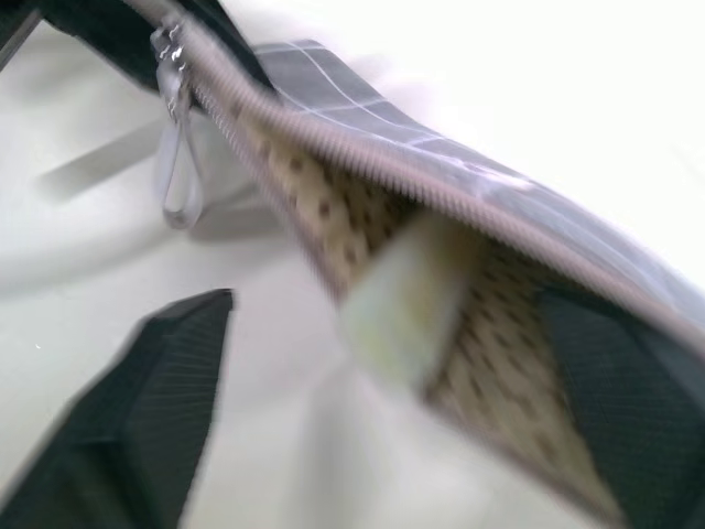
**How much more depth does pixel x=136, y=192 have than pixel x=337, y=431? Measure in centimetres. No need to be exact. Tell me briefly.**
The depth of pixel x=136, y=192 exceeds that of pixel x=337, y=431 by 2 cm.

